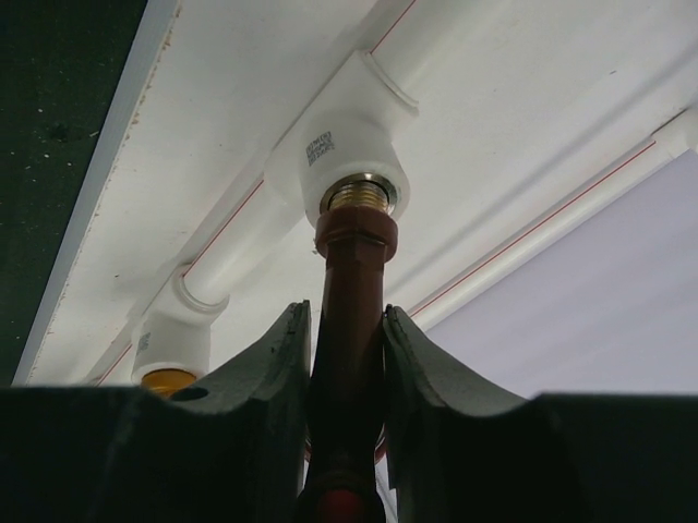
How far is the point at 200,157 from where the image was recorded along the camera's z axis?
175 millimetres

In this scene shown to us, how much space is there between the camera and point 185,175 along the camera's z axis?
0.592 feet

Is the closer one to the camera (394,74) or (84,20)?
(84,20)

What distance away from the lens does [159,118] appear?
0.492ft

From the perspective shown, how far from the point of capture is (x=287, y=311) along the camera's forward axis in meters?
0.134

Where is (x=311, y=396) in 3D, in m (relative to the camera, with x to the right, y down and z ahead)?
(-0.010, 0.033, 0.111)

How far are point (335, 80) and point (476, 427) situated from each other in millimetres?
145

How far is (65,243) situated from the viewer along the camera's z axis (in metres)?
0.191

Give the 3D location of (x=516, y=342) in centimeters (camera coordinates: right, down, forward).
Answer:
(30.2, 13.7, 77.0)

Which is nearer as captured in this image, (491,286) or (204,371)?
(204,371)

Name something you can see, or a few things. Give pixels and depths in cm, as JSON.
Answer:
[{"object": "white fitting", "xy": [351, 142], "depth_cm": 14.2}, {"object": "brown faucet", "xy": [351, 272], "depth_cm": 12.7}, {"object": "orange faucet", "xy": [164, 379], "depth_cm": 20.4}]

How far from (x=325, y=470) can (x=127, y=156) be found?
13.1 cm

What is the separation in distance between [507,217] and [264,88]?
0.360 meters

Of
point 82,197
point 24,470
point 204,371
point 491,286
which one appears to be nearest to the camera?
point 24,470

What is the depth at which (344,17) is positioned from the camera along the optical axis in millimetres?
151

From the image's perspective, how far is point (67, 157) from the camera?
162 millimetres

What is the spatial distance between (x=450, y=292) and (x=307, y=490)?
0.530 meters

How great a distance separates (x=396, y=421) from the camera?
90mm
